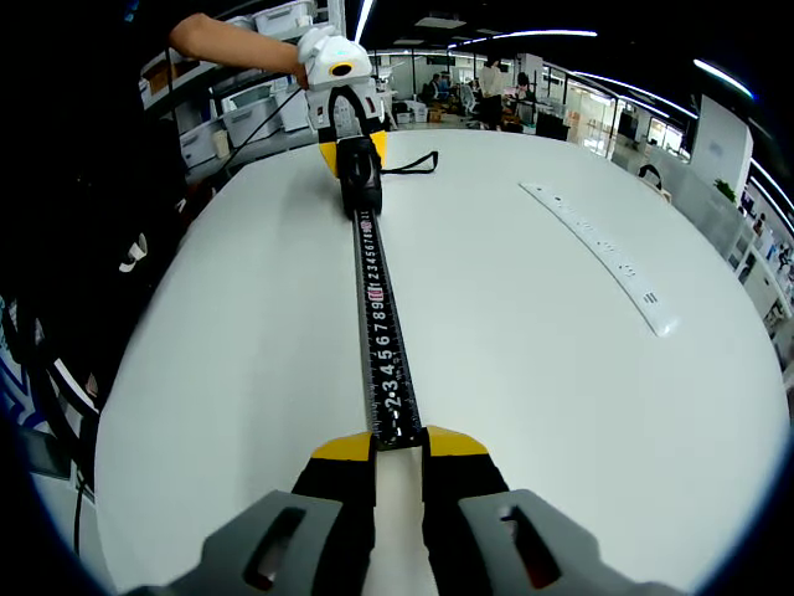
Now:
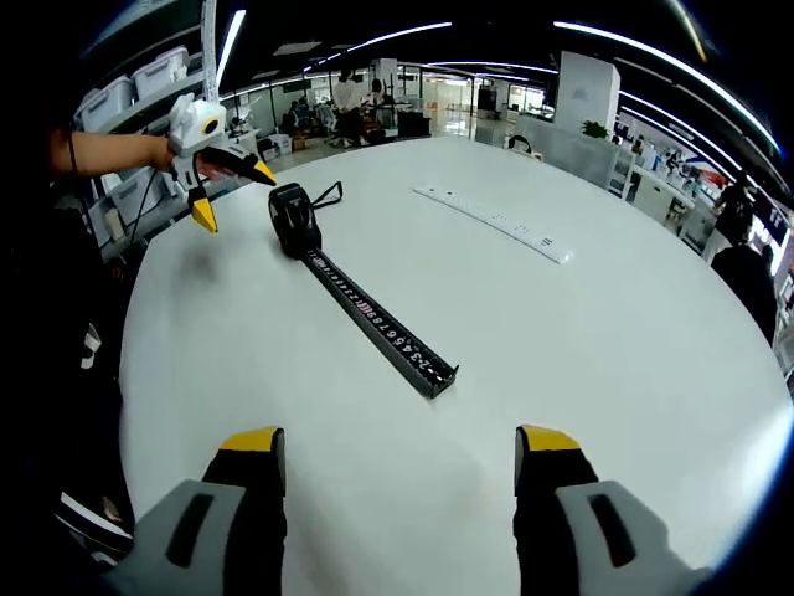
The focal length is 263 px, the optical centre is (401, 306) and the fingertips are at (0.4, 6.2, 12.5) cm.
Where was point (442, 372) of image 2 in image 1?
[407, 425]
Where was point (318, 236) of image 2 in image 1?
[377, 197]
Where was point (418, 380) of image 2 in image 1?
[371, 422]
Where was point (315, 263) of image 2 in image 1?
[360, 226]
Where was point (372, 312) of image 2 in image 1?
[381, 302]
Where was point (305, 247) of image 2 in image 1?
[360, 206]
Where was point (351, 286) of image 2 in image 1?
[380, 262]
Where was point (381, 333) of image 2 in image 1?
[370, 334]
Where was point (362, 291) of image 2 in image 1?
[387, 272]
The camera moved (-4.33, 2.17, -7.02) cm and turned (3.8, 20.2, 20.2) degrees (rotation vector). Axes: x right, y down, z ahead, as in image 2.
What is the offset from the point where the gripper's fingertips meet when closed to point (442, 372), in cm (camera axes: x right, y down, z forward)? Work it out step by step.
In image 1: (407, 425)
Lens distortion: small
Without the rotation = (407, 425) rotated by (-3.8, -20.2, -20.2) degrees = (360, 457)
Shift in y = 457 - 372 = 85 px
Pixels from centre = 457 - 306 = 151 px
Depth = (focal length * move down - pixels from centre * move ahead) / shift = (263 * 2.17 - 151 * (-7.02)) / 85 = (570.71 - (-1060.02)) / 85 = 1630.73 / 85 = 19.2 cm
Right of the camera = (x - centre x) * depth / focal length = (442 - 401) * 19.2 / 263 = 3.0 cm
Down from the camera = (y - centre y) * depth / focal length = (372 - 306) * 19.2 / 263 = 4.8 cm
From the fingertips = (right, down, depth) - fingertips = (3.0, 4.8, 19.2) - (0.4, 6.2, 12.5) = (2.6, -1.4, 6.7) cm
Is that point where the fingertips would close? no
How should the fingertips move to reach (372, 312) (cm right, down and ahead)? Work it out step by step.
In image 1: (381, 302)
Lens distortion: small
Without the rotation = (381, 302) rotated by (-3.8, -20.2, -20.2) degrees = (286, 345)
Shift in x = 286 - 372 = -86 px
Pixels from centre = 286 - 401 = -115 px
Depth = (focal length * move right - pixels from centre * move ahead) / shift = (263 * (-4.33) - (-115) * (-7.02)) / (-86) = (-1138.79 - 807.3) / (-86) = -1946.09 / (-86) = 22.6 cm
Right of the camera = (x - centre x) * depth / focal length = (372 - 401) * 22.6 / 263 = -2.5 cm
Down from the camera = (y - centre y) * depth / focal length = (312 - 306) * 22.6 / 263 = 0.5 cm
From the fingertips = (right, down, depth) - fingertips = (-2.5, 0.5, 22.6) - (0.4, 6.2, 12.5) = (-2.9, -5.7, 10.1) cm
Is that point where the fingertips would close? no
